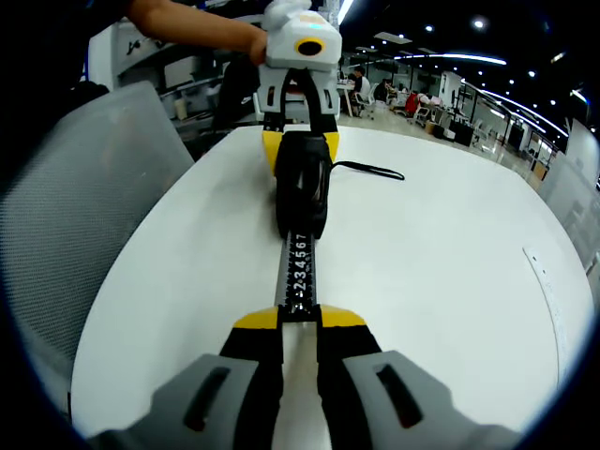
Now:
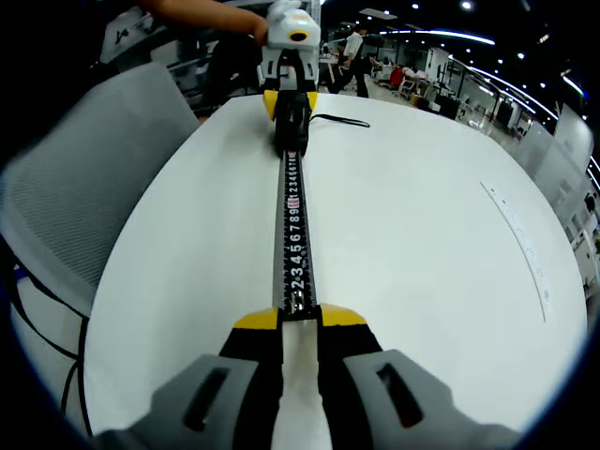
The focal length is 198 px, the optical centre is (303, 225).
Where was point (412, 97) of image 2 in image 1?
[428, 124]
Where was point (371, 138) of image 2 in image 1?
[405, 197]
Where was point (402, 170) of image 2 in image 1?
[446, 253]
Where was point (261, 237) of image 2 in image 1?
hidden
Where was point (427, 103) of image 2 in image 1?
[442, 130]
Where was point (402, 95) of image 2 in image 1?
[417, 122]
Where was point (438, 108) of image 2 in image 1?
[453, 135]
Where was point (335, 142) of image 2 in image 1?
[360, 207]
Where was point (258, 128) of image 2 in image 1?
[258, 178]
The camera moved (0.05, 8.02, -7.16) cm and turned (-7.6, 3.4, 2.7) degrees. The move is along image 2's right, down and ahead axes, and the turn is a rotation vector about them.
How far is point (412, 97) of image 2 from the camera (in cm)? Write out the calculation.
Match in image 1: (428, 124)
Lens distortion: too large to triangulate
Depth by eye ≈ 308.7 cm
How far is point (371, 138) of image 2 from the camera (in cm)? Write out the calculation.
Match in image 1: (405, 197)
Lens distortion: too large to triangulate
Depth by eye ≈ 31.8 cm
